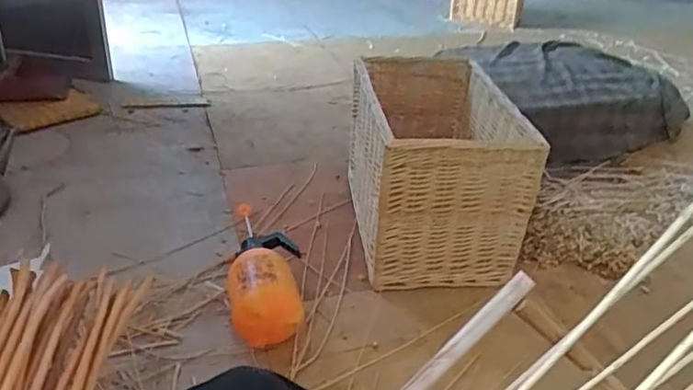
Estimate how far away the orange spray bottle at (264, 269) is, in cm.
120.9
